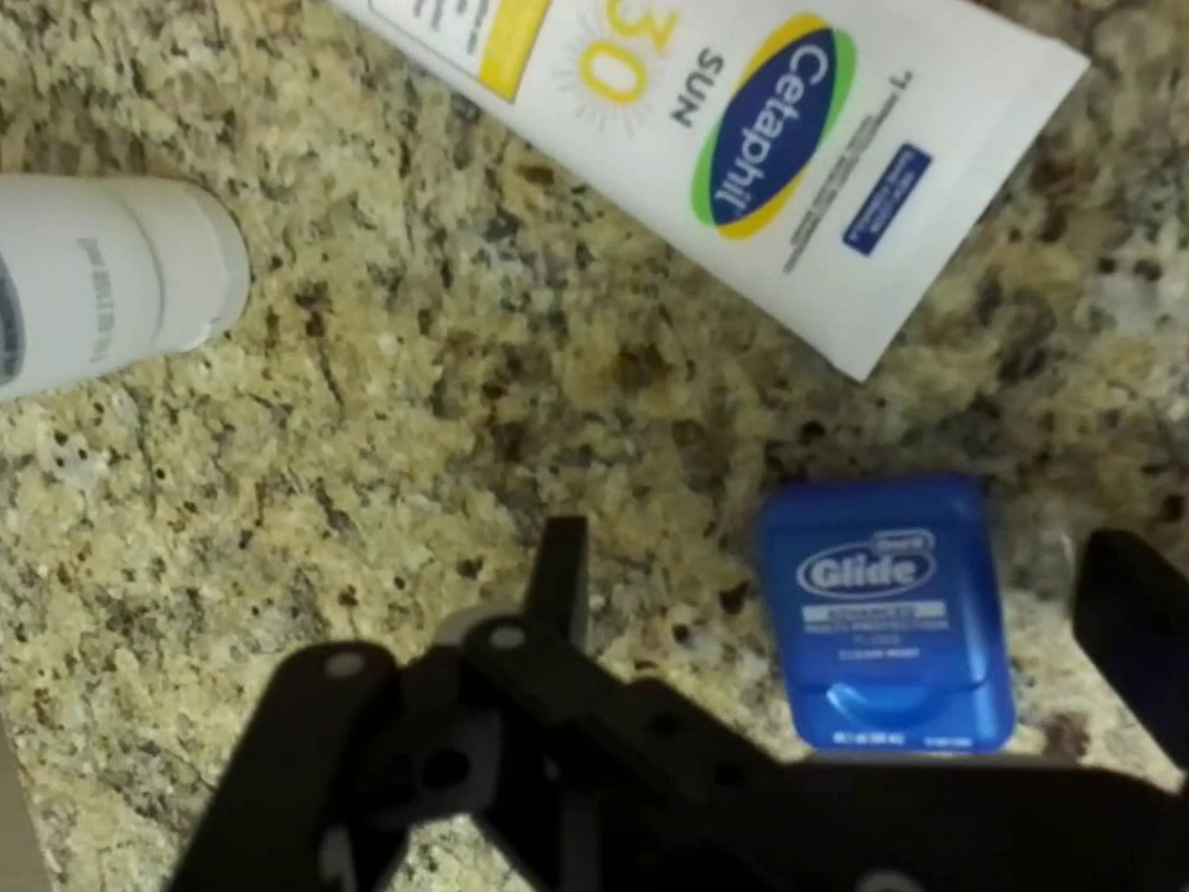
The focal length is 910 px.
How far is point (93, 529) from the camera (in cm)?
24.8
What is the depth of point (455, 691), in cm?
11.1
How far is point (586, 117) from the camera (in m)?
0.152
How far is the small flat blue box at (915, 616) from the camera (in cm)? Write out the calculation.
Physical span ≈ 4.0 cm
Edges: (771, 635), (1001, 605)
Span in pixels = sqrt((1001 - 771)^2 + (635 - 605)^2) = 232 px
Distance = focal length * physical span / span in pixels = 910 * 4.0 / 232 = 15.7 cm
